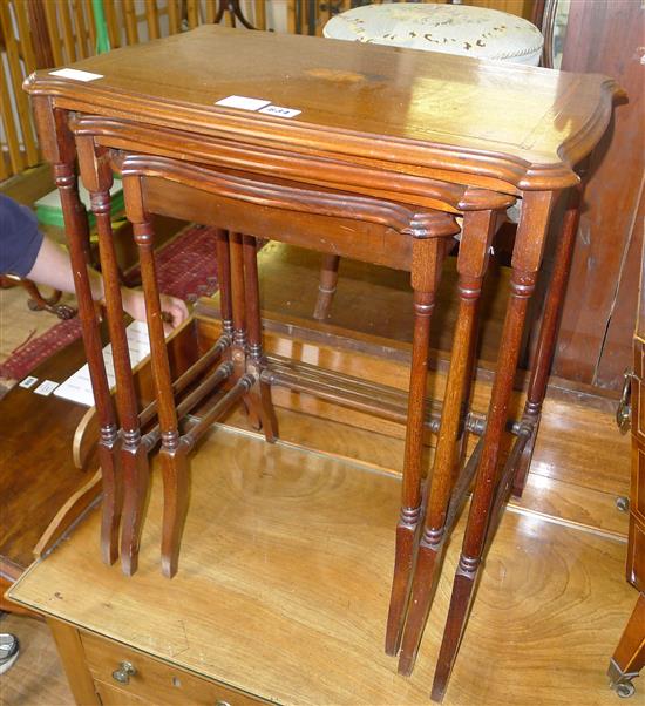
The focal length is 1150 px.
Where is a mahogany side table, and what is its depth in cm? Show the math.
Location: (335, 157)
Endpoints: (181, 35), (518, 490)
Size in pixels = √((518 - 181)² + (490 - 35)²) = 566 px
Actual size ≈ 64.0 cm
Depth = focal length · actual size / size in pixels = 1150 · 64.0 / 566 = 130.0 cm
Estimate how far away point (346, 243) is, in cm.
125.6
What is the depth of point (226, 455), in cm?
180.3
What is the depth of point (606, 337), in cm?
163.5
